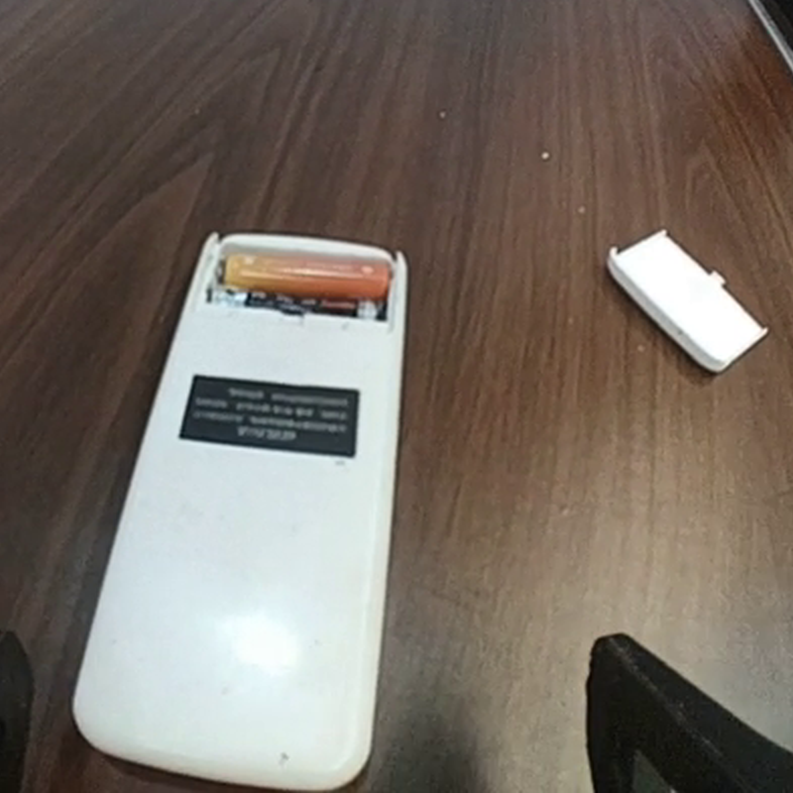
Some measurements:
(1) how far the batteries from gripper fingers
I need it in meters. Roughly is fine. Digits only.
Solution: 0.11
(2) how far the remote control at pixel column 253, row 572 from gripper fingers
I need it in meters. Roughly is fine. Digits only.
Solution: 0.03
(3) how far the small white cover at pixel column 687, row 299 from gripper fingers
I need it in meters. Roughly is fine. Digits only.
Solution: 0.16
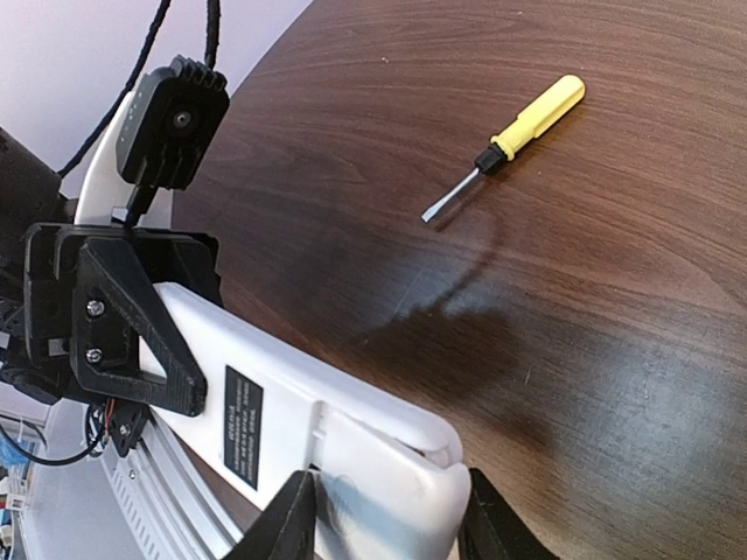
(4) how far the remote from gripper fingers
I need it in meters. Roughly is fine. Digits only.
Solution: 0.03
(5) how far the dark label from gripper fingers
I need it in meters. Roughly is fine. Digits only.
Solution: 0.04
